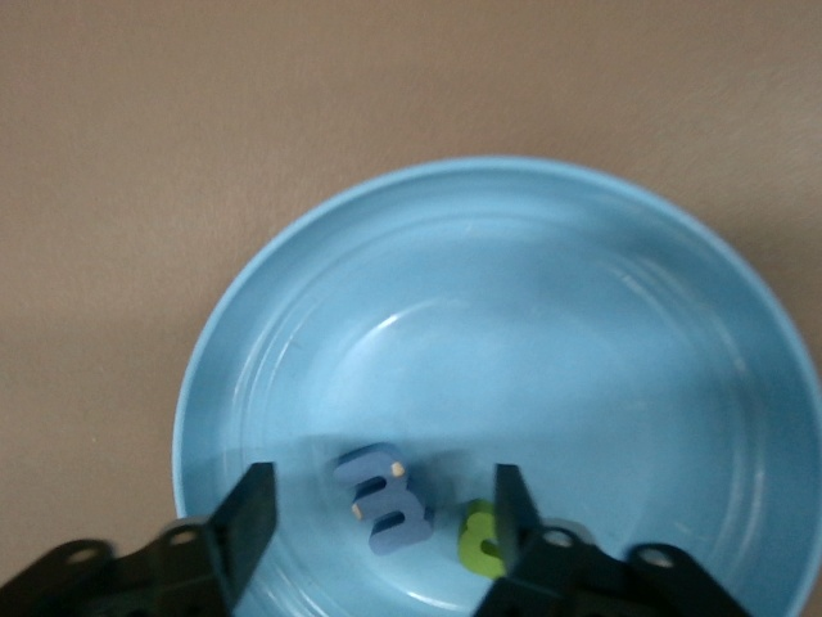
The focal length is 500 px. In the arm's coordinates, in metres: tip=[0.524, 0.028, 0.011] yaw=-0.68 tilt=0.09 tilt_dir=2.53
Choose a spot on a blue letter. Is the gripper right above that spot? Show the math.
Blue letter: pixel (382, 496)
Spot straight below the gripper: (386, 494)
Gap right in the image ~ -0.002 m
Gap up in the image ~ 0.000 m
Image right, in the arm's axes = (cos(yaw), sin(yaw)) = (cos(-0.68), sin(-0.68)) = (0.778, -0.629)
Image up, in the arm's axes = (-sin(yaw), cos(yaw)) = (0.629, 0.778)
Move = gap right * image right + gap up * image up = -0.002 * (0.778, -0.629) + 0.000 * (0.629, 0.778) = (-0.002, 0.001) m
Target = tip + move = (0.524, 0.028) + (-0.002, 0.001) = (0.522, 0.029) m
Length of the move = sqrt((-0.002)**2 + 0.001**2) = 0.002 m
Lined up (within 0.02 m)? 0.002 < 0.02, so yes
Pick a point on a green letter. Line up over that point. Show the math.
Green letter: pixel (478, 541)
Spot straight below the gripper: (386, 494)
Gap right in the image ~ 0.032 m
Gap up in the image ~ -0.015 m
Image right, in the arm's axes = (cos(yaw), sin(yaw)) = (cos(-0.68), sin(-0.68)) = (0.778, -0.629)
Image up, in the arm's axes = (-sin(yaw), cos(yaw)) = (0.629, 0.778)
Move = gap right * image right + gap up * image up = 0.032 * (0.778, -0.629) + (-0.015) * (0.629, 0.778) = (0.015, -0.032) m
Target = tip + move = (0.524, 0.028) + (0.015, -0.032) = (0.539, -0.004) m
Length of the move = sqrt(0.015**2 + (-0.032)**2) = 0.035 m
Lined up before the move (within 0.02 m)? 0.035 >= 0.02, so no
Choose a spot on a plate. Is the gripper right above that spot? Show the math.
Plate: pixel (514, 323)
Spot straight below the gripper: (386, 494)
Gap right in the image ~ 0.044 m
Gap up in the image ~ 0.059 m
Image right, in the arm's axes = (cos(yaw), sin(yaw)) = (cos(-0.68), sin(-0.68)) = (0.778, -0.629)
Image up, in the arm's axes = (-sin(yaw), cos(yaw)) = (0.629, 0.778)
Move = gap right * image right + gap up * image up = 0.044 * (0.778, -0.629) + 0.059 * (0.629, 0.778) = (0.071, 0.018) m
Target = tip + move = (0.524, 0.028) + (0.071, 0.018) = (0.595, 0.046) m
Length of the move = sqrt(0.071**2 + 0.018**2) = 0.073 m
Lined up (within 0.02 m)? 0.073 >= 0.02, so no
